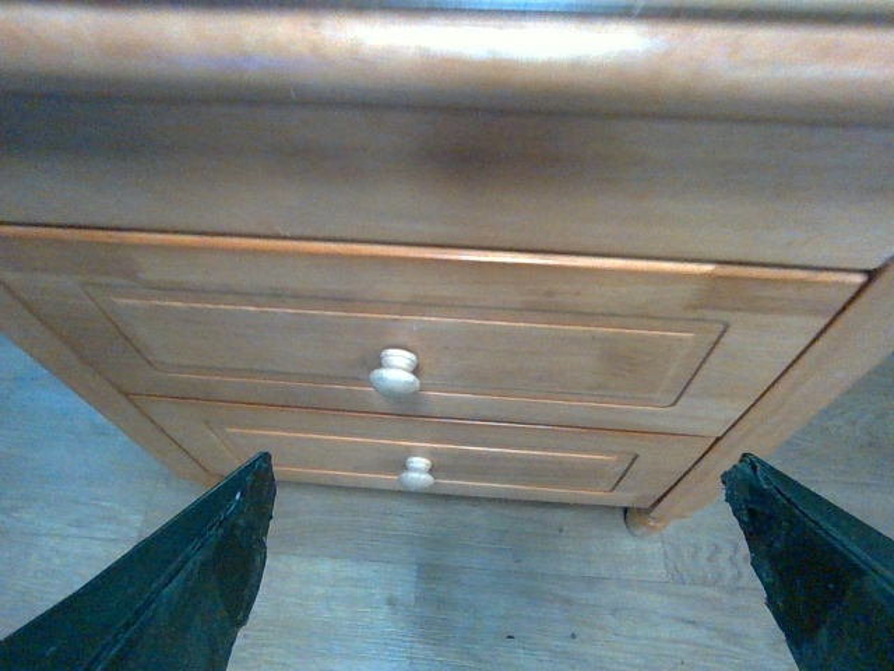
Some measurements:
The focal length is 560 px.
Prompt: Gripper aimed at the round knob seen at (396,380), within 3 centimetres?
Response: no

Prompt: From where this photo was taken, how far away is the round knob seen at (396,380)?
Response: approx. 25.6 centimetres

Prompt: Would the hand remain short of the drawer seen at (317,446) following a 10 centimetres forward move along its axis?
Response: yes

Prompt: left or right of the gripper, the drawer seen at (317,446)?
Response: left

